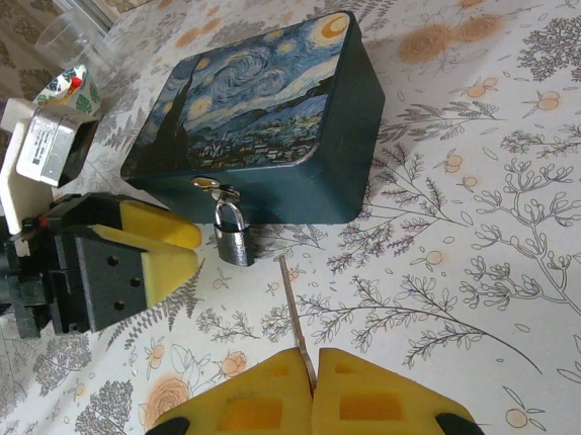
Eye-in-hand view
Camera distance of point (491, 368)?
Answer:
18.7 centimetres
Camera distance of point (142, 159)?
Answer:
29.7 centimetres
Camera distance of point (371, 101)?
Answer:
28.3 centimetres
